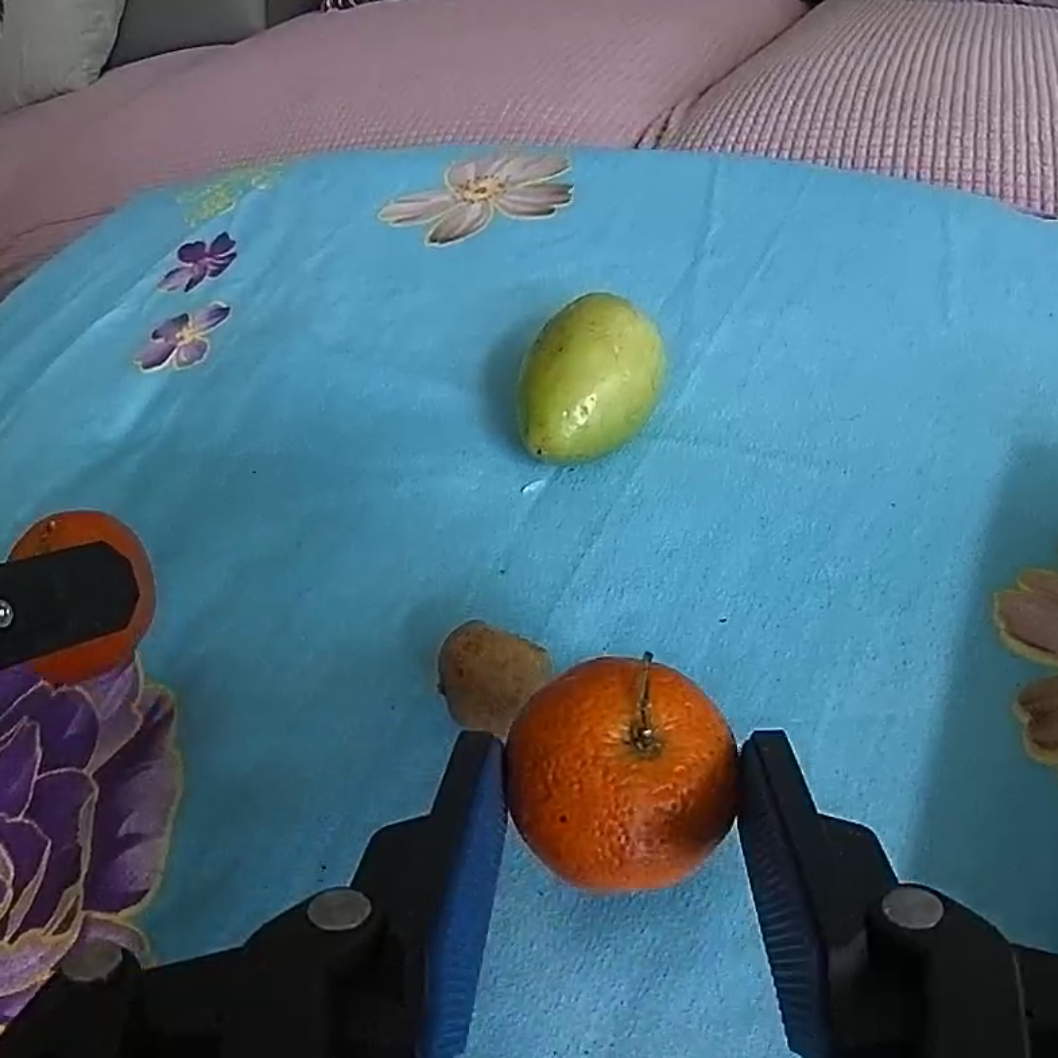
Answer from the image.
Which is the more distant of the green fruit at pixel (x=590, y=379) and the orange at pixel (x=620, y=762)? the green fruit
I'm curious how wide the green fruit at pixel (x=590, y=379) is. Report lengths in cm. 3.4 centimeters
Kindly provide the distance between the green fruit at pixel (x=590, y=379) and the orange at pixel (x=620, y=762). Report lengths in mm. 118 millimeters
